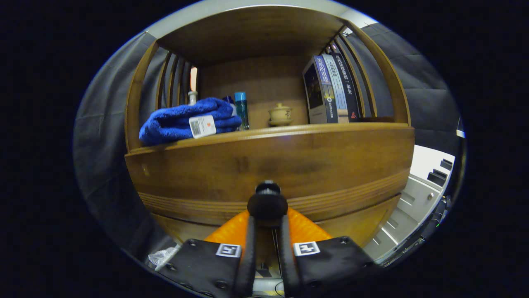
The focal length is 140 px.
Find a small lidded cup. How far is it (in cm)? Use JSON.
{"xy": [279, 114], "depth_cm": 41.4}
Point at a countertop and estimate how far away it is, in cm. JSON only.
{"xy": [339, 126], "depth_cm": 15.0}
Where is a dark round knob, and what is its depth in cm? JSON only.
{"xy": [267, 203], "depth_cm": 11.2}
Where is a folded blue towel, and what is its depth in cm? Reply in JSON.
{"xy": [182, 120], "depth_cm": 17.5}
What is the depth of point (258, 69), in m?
0.475
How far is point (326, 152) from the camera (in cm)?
15.3
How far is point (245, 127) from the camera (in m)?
0.436
